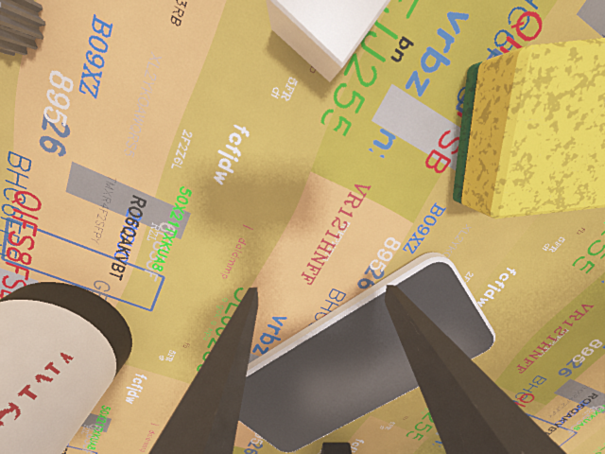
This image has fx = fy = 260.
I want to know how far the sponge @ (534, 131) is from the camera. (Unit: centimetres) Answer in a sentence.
From the viewpoint of this photo, the sponge @ (534, 131) is 8.9 centimetres away.
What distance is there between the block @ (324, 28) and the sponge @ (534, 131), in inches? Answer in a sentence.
The straight-line distance between the block @ (324, 28) and the sponge @ (534, 131) is 3.1 inches.
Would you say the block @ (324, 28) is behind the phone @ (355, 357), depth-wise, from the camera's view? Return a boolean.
False
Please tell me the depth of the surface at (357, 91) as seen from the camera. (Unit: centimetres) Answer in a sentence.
Seen from the camera, the surface at (357, 91) lies at a depth of 10.8 centimetres.
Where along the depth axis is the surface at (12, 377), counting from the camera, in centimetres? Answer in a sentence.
The camera is separated from the surface at (12, 377) by 9.3 centimetres.
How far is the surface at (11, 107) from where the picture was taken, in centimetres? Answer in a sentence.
The surface at (11, 107) is at a depth of 10.4 centimetres.
